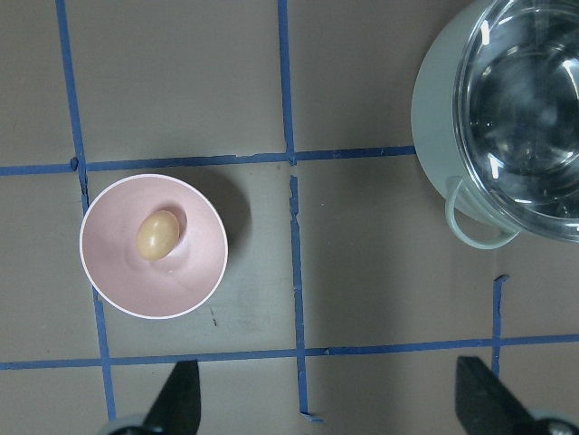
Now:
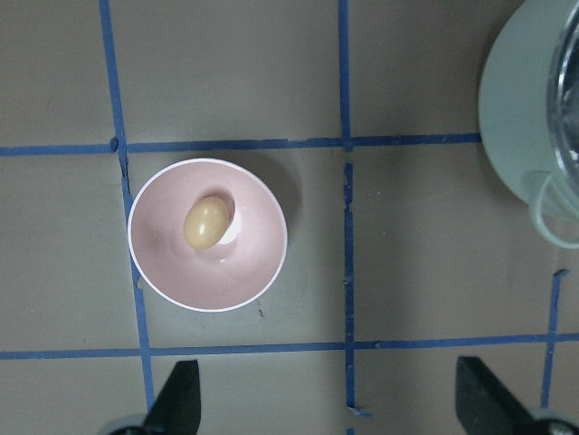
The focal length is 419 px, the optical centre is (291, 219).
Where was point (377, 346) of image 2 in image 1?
[327, 353]
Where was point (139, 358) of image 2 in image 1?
[100, 368]
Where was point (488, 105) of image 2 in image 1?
[414, 120]
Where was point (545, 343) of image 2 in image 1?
[490, 348]
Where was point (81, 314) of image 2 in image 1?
[44, 325]
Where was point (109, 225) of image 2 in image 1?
[70, 239]
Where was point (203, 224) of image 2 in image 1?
[153, 236]
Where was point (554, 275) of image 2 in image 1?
[495, 280]
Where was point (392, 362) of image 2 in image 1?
[343, 368]
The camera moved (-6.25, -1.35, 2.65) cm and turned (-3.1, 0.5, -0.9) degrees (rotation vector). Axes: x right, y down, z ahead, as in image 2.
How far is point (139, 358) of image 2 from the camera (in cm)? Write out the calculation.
Same point in image 1: (100, 368)
Lens distortion: small
Without the rotation = (100, 368) rotated by (3.1, -0.5, 0.9) degrees = (97, 340)
Parallax in x = 97 − 139 = -42 px
Pixels from centre = 97 − 291 = -194 px
Depth = (focal length × move right − pixels from centre × move ahead) ÷ parallax = (419 × (-6.25) − (-194) × 2.65) ÷ (-42) = (-2618.75 − (-514.1)) ÷ (-42) = -2104.65 ÷ (-42) = 50.1 cm
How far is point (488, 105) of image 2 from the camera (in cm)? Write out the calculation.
Same point in image 1: (414, 120)
Lens distortion: small
Without the rotation = (414, 120) rotated by (3.1, -0.5, 0.9) degrees = (413, 98)
Parallax in x = 413 − 488 = -75 px
Pixels from centre = 413 − 291 = 122 px
Depth = (focal length × move right − pixels from centre × move ahead) ÷ parallax = (419 × (-6.25) − 122 × 2.65) ÷ (-75) = (-2618.75 − 323.3) ÷ (-75) = -2942.05 ÷ (-75) = 39.2 cm
